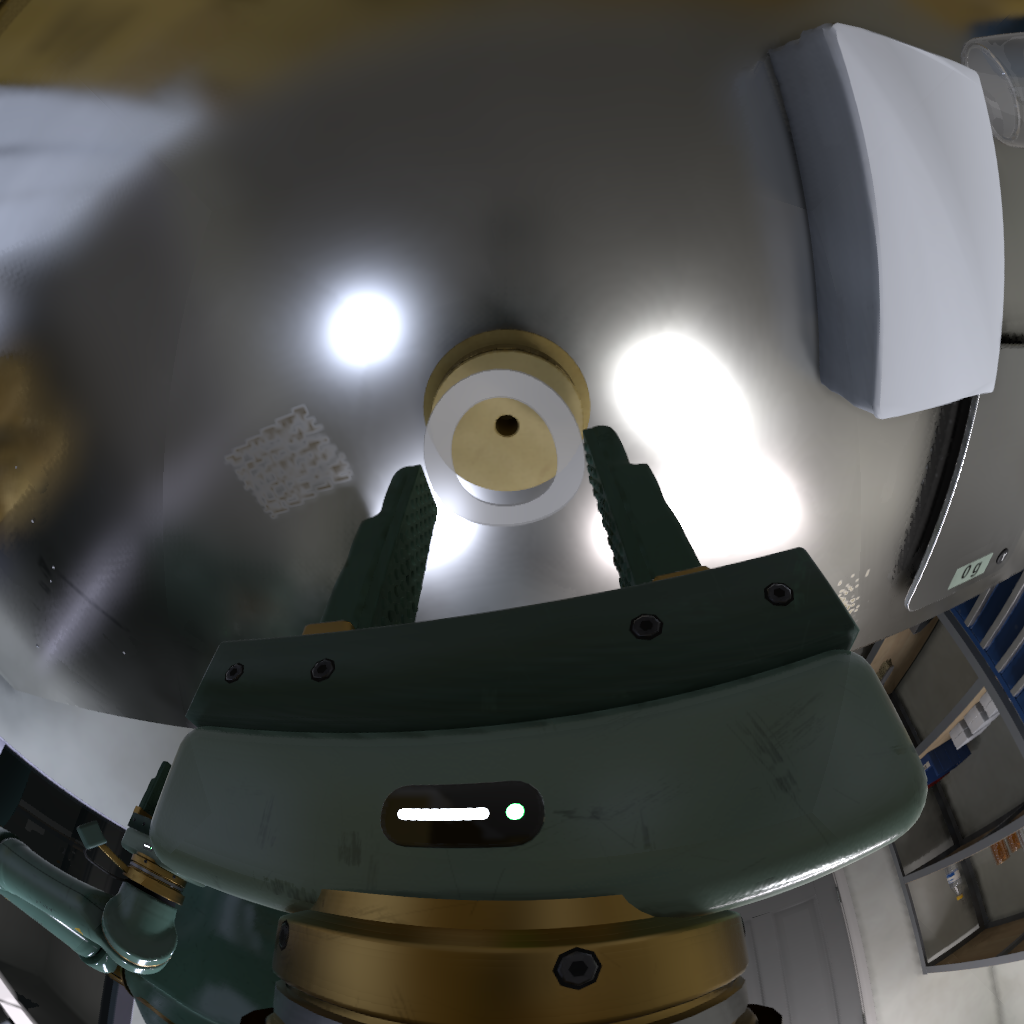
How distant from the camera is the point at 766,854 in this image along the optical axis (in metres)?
0.029

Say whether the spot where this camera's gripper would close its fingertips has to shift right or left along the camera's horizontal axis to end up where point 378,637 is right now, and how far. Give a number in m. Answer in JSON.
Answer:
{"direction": "left", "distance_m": 0.020}

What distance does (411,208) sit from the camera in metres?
0.135

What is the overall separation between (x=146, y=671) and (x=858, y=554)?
2.031ft

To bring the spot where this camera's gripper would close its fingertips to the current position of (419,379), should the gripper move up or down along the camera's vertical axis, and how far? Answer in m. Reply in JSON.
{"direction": "up", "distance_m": 0.040}

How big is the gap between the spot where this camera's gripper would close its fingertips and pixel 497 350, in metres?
0.044

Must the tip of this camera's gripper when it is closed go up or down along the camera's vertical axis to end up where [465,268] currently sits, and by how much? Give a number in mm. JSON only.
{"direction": "up", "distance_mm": 78}

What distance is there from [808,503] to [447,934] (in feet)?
0.842

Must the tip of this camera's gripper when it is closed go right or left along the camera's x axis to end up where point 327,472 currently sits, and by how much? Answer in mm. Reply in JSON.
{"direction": "left", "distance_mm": 86}

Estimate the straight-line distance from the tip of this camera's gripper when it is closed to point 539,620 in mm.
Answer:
93

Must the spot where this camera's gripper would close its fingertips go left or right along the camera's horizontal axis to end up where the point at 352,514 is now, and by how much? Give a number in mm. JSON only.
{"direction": "left", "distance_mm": 78}

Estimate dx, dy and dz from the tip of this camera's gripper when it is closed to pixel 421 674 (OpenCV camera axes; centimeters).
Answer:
(-1.1, 3.8, -9.2)

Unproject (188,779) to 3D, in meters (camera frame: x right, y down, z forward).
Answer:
(-0.050, 0.042, 0.047)

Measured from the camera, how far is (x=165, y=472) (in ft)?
0.642

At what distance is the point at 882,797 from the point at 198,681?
454 millimetres

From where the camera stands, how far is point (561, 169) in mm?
128

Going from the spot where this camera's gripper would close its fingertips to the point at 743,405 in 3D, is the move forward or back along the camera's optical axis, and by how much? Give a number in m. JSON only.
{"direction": "forward", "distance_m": 0.029}

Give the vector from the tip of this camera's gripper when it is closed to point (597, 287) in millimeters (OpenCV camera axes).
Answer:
(35, -72, 2)

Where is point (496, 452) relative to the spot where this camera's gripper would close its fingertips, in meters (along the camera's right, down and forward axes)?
(-0.004, -0.009, 0.024)

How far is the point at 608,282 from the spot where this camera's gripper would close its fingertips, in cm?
8.4
